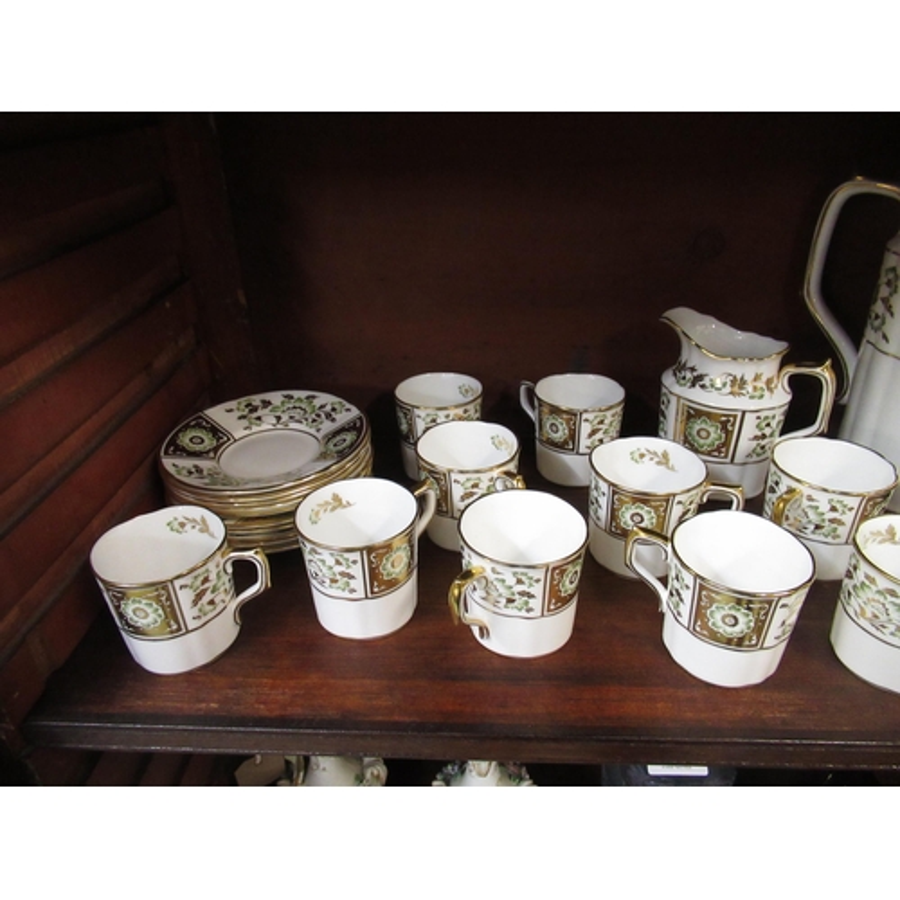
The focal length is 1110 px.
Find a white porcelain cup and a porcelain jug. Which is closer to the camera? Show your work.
White porcelain cup: pixel (728, 593), depth: about 48.8 cm
Porcelain jug: pixel (733, 396), depth: about 59.5 cm
Compare the depths: 48.8 < 59.5
Closer to the camera: white porcelain cup
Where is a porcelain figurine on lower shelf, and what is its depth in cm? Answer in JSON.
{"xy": [333, 771], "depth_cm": 63.0}
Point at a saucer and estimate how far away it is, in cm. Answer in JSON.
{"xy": [263, 441], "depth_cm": 64.2}
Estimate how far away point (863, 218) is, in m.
0.622
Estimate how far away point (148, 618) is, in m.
0.506
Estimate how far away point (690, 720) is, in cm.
49.8
